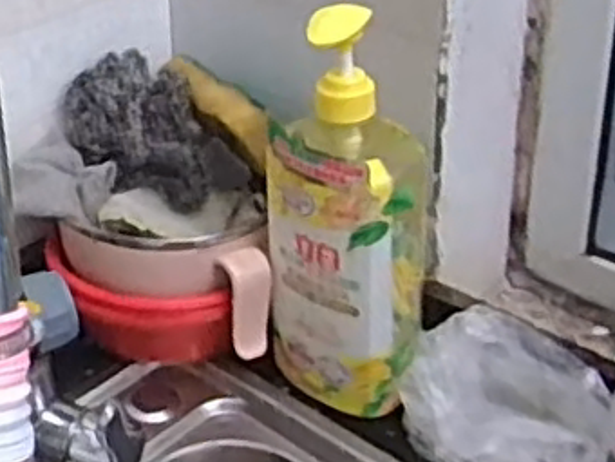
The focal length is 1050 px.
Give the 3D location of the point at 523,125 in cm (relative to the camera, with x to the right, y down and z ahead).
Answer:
(15.3, -7.8, 79.3)

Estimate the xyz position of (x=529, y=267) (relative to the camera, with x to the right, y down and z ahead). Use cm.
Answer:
(16.4, 2.5, 84.5)

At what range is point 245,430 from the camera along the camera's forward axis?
2.318ft

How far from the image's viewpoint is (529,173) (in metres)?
0.814

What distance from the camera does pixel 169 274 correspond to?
712 millimetres

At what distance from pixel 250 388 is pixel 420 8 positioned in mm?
275

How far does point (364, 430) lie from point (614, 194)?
1.196 ft

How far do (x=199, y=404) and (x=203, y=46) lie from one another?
278 mm

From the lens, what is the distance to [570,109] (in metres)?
0.770

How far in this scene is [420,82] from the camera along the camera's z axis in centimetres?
69.7

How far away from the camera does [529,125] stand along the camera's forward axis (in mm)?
793

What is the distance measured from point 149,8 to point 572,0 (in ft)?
1.014

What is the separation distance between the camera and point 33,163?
0.708 meters

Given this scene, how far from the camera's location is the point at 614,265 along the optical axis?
807 mm

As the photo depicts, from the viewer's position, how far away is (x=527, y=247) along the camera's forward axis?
84.1 cm

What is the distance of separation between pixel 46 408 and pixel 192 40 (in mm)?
339

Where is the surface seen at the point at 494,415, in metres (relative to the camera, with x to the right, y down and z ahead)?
(0.113, 0.113, 0.703)
